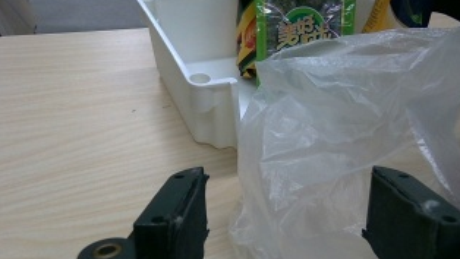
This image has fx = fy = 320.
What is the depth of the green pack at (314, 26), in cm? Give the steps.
True span: about 10.1 cm
Opposite edges: (257, 26), (352, 26)
Span in pixels = 352 - 257 = 95 px
Distance = focal length * true span / span in pixels = 320 * 10.1 / 95 = 34.0 cm
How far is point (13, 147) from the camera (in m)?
0.272
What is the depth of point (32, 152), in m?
0.269
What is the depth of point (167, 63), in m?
0.287
